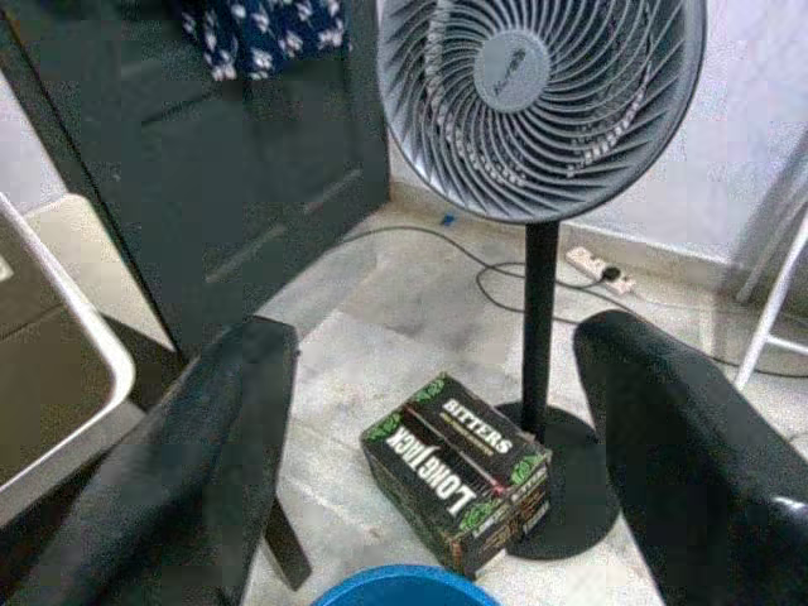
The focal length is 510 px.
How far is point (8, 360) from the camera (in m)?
0.319
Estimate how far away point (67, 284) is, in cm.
34.7
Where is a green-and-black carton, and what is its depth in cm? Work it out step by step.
Position in the image: (460, 465)
Edges: (408, 400), (520, 539)
Span in pixels = √((520 − 408)² + (539 − 400)²) = 179 px
Real span ≈ 26.0 cm
Distance = focal length × real span / span in pixels = 510 × 26.0 / 179 = 74.1 cm
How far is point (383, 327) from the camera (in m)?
1.123
